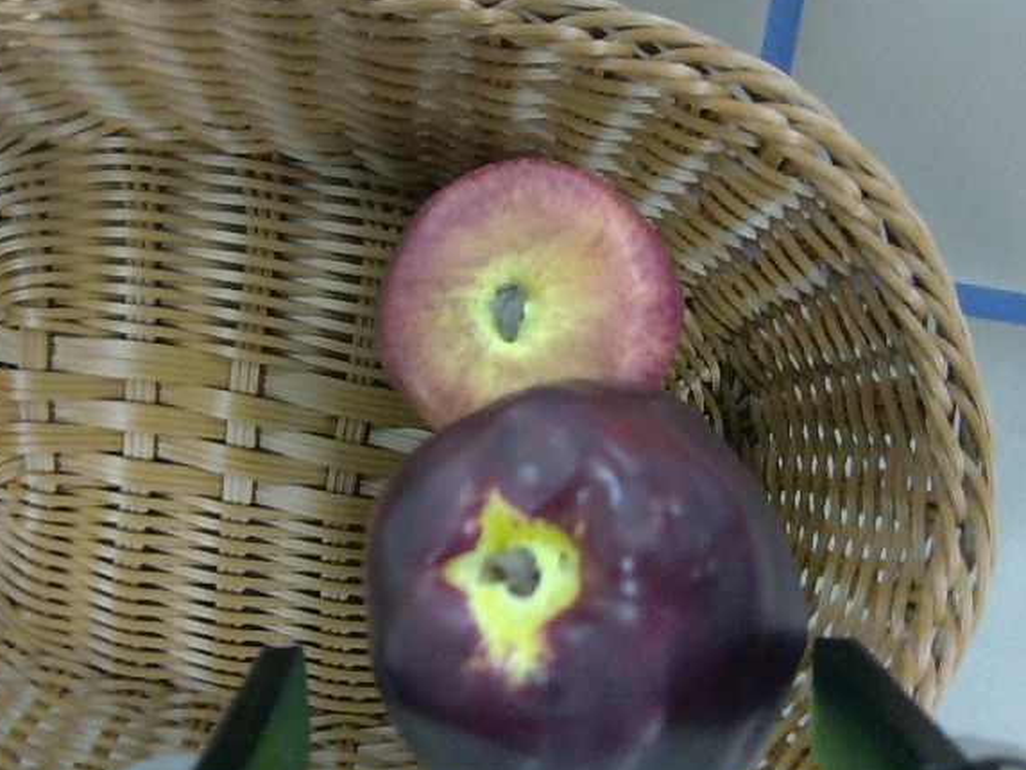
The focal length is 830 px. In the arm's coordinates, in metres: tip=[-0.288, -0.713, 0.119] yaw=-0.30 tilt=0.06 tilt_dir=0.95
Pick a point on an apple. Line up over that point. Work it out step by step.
Apple: pixel (586, 598)
Spot straight below the gripper: (553, 661)
Error right in the picture ≈ 0.004 m
Error up in the picture ≈ 0.017 m
Picture right, in the arm's axes = (cos(yaw), sin(yaw)) = (cos(-0.30), sin(-0.30)) = (0.955, -0.296)
Picture up, in the arm's axes = (-sin(yaw), cos(yaw)) = (0.296, 0.955)
Move = error right · picture right + error up · picture up = 0.004 · (0.955, -0.296) + 0.017 · (0.296, 0.955) = (0.009, 0.015) m
New position = tip + move = (-0.288, -0.713) + (0.009, 0.015) = (-0.279, -0.698) m
Distance to move = √(0.009² + 0.015²) = 0.017 m
Lined up before moving (within 0.02 m)? 0.017 < 0.02, so yes
